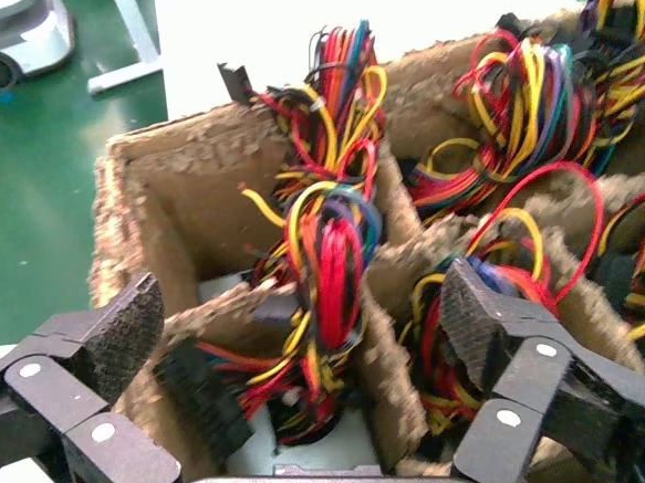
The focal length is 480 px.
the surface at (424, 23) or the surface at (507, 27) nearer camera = surface at (507, 27)
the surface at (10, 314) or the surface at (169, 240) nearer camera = surface at (169, 240)
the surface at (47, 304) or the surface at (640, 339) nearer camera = surface at (640, 339)
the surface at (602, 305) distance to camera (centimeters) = 21.2
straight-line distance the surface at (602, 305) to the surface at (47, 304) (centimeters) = 130.2
